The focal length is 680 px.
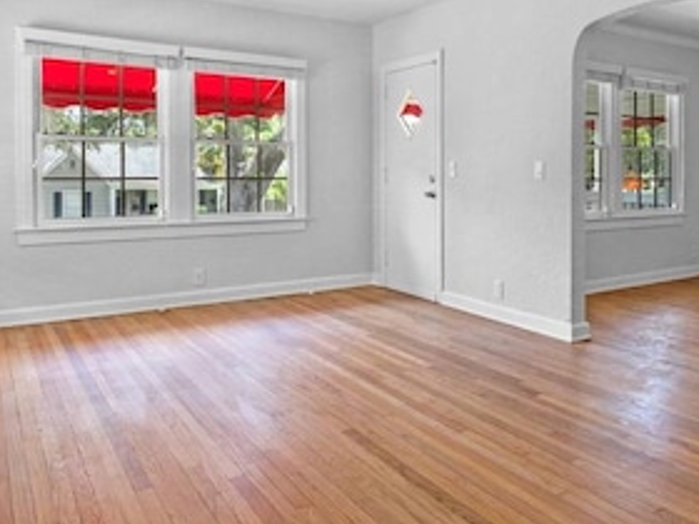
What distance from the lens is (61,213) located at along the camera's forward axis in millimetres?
5745

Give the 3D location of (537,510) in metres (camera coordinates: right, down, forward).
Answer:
(0.67, 0.85, 2.43)

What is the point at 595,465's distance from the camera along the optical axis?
2.74 meters

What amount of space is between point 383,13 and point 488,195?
2.19 m

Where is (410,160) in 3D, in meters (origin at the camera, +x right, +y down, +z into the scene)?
(0.60, -0.97, 6.31)

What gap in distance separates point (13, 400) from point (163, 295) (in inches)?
89.0

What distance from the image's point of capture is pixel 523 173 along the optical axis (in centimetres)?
495

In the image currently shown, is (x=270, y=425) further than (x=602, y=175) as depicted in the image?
No

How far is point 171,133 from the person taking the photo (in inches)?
235

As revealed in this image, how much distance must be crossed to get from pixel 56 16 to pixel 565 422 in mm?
4798

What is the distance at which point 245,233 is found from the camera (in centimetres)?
641

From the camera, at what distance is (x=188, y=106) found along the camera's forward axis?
19.6ft

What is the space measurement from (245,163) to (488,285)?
256 cm

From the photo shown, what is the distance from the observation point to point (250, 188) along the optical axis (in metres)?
6.50

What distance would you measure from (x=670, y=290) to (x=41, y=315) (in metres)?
5.57

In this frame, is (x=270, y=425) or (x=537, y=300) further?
(x=537, y=300)

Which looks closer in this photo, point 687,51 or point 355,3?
point 355,3

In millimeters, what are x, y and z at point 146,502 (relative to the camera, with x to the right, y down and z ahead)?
(-687, 825, 2686)

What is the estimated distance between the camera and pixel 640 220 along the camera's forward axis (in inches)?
269

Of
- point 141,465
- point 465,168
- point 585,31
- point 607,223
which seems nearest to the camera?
point 141,465

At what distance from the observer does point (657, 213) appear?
7.00m

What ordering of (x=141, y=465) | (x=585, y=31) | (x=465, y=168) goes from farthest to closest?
(x=465, y=168) → (x=585, y=31) → (x=141, y=465)

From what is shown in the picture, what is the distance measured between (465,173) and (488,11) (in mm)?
1344
